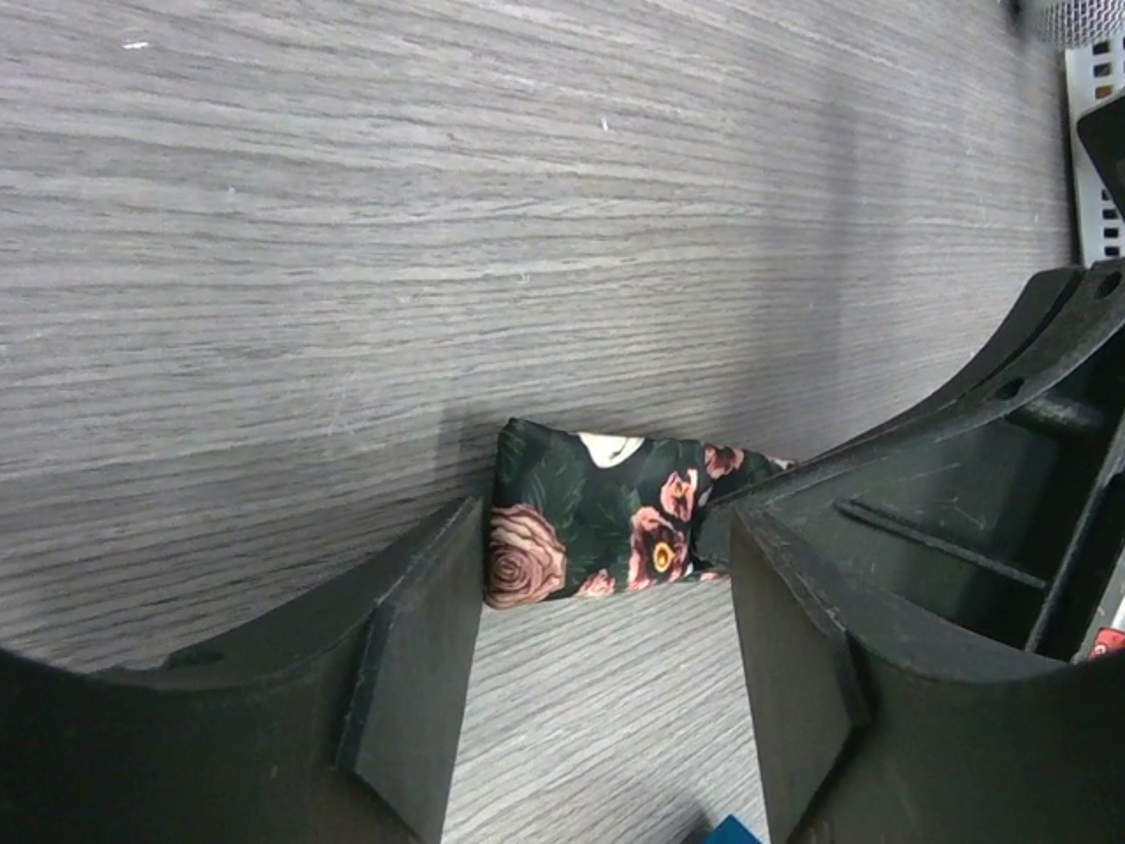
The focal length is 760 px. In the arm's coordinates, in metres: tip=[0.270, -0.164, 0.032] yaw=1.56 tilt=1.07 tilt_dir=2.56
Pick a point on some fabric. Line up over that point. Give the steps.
Fabric: pixel (598, 496)
Spot straight below the gripper: (574, 512)
Gap right in the image: about 0.006 m
Gap up in the image: about 0.003 m
Image right, in the arm's axes = (cos(yaw), sin(yaw)) = (cos(1.56), sin(1.56)) = (0.011, 1.000)
Image up, in the arm's axes = (-sin(yaw), cos(yaw)) = (-1.000, 0.011)
Move = gap right * image right + gap up * image up = 0.006 * (0.011, 1.000) + 0.003 * (-1.000, 0.011) = (-0.003, 0.006) m
Target = tip + move = (0.270, -0.164) + (-0.003, 0.006) = (0.267, -0.158) m
Distance to move = sqrt((-0.003)^2 + 0.006^2) = 0.007 m
Lined up before moving (within 0.02 m)? 0.007 < 0.02, so yes
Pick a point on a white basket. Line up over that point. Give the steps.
White basket: pixel (1101, 62)
Spot straight below the gripper: (574, 512)
Gap right in the image: about 0.323 m
Gap up in the image: about 0.184 m
Image right, in the arm's axes = (cos(yaw), sin(yaw)) = (cos(1.56), sin(1.56)) = (0.011, 1.000)
Image up, in the arm's axes = (-sin(yaw), cos(yaw)) = (-1.000, 0.011)
Move = gap right * image right + gap up * image up = 0.323 * (0.011, 1.000) + 0.184 * (-1.000, 0.011) = (-0.180, 0.325) m
Target = tip + move = (0.270, -0.164) + (-0.180, 0.325) = (0.090, 0.161) m
Distance to move = sqrt((-0.180)^2 + 0.325^2) = 0.372 m
Lined up before moving (within 0.02 m)? 0.372 >= 0.02, so no
